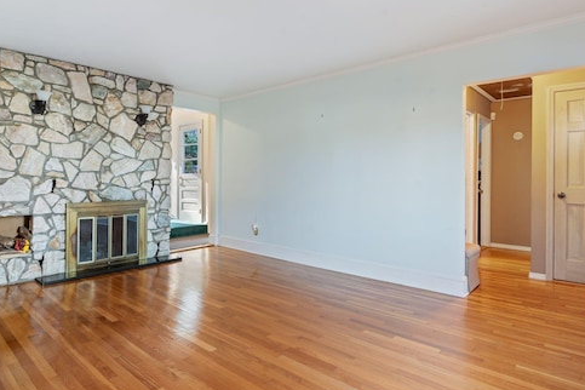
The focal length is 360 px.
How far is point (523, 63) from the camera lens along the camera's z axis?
127 inches

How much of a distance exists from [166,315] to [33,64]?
10.6 feet

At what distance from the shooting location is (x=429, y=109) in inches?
150

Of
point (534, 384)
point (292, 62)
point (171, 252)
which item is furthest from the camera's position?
point (171, 252)

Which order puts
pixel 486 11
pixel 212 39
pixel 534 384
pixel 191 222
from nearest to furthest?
pixel 534 384 < pixel 486 11 < pixel 212 39 < pixel 191 222

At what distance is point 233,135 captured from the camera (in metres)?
5.96

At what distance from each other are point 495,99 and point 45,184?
6.89 meters

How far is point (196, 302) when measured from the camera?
3423mm

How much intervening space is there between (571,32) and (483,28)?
671 millimetres

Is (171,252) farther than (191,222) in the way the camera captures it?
No

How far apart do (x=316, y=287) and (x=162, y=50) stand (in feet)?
10.1

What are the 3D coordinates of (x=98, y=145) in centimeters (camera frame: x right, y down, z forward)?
(-252, -64, 453)

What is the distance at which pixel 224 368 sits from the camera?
2255 millimetres

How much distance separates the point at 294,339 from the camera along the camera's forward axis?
2.67m

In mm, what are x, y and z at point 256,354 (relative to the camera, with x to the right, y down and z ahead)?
(-248, 1069, 2444)

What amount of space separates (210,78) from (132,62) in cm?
102

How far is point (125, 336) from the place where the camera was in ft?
8.78

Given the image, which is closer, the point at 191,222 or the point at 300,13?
the point at 300,13

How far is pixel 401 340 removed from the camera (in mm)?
2674

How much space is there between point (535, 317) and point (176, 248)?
190 inches

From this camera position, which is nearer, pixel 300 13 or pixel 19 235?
pixel 300 13

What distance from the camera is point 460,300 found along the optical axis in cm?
353

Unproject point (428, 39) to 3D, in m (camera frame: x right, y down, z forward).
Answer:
(1.33, -1.53, 3.44)
